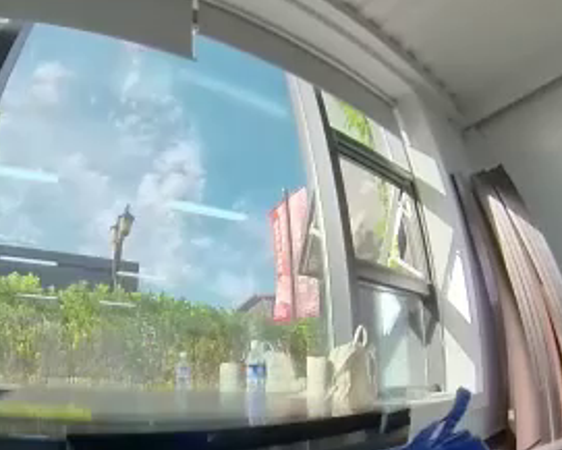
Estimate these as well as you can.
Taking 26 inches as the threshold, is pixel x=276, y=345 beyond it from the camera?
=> Yes
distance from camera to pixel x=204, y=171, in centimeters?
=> 147.5 centimeters
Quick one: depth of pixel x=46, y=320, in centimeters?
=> 76.1 centimeters
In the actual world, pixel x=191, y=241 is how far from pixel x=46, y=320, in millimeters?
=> 653 millimeters
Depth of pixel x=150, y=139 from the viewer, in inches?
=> 53.5 inches
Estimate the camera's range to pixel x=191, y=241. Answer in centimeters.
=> 125.7 centimeters
